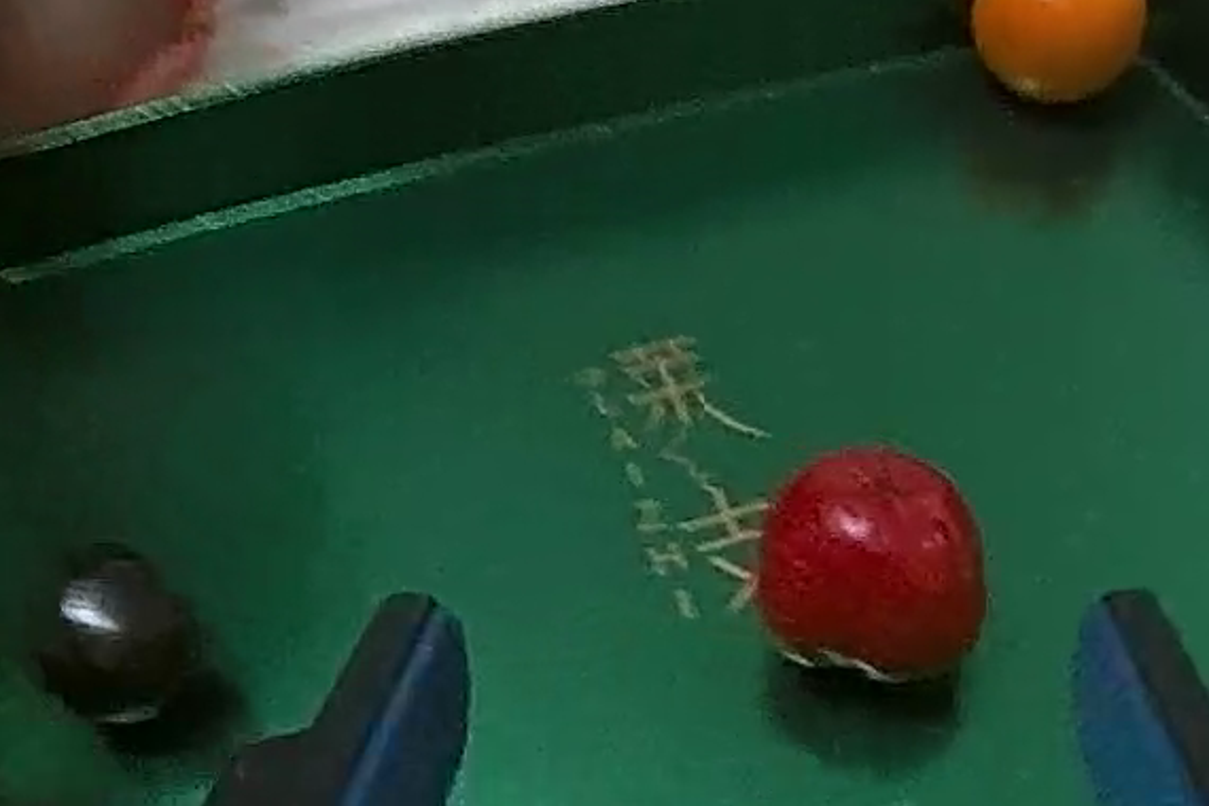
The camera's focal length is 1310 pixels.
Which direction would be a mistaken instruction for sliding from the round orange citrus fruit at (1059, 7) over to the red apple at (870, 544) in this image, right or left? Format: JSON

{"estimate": "right"}

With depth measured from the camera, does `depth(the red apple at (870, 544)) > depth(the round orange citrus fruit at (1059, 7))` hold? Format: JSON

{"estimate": "no"}

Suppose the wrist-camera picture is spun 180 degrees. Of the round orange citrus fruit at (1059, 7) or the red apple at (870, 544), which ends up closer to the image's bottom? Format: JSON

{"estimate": "the round orange citrus fruit"}

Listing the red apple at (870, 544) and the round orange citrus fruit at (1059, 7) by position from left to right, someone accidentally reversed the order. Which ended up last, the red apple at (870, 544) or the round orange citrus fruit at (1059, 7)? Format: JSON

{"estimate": "the red apple"}

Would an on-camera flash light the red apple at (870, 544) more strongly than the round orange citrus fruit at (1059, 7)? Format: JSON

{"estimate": "yes"}

